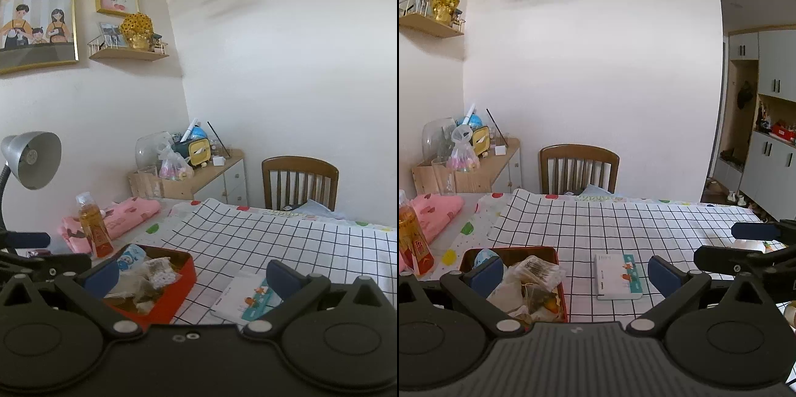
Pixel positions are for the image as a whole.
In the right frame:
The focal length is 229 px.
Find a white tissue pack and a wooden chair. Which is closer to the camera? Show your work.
White tissue pack: pixel (618, 276), depth ≈ 42.4 cm
Wooden chair: pixel (578, 168), depth ≈ 134.5 cm
Compare the depths: 42.4 < 134.5
Closer to the camera: white tissue pack
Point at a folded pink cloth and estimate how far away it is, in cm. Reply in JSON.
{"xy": [425, 223], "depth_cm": 54.9}
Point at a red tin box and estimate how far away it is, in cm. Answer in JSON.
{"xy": [561, 293], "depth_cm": 33.9}
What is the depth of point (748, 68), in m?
2.036
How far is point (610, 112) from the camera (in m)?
1.249
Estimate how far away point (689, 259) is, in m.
0.497
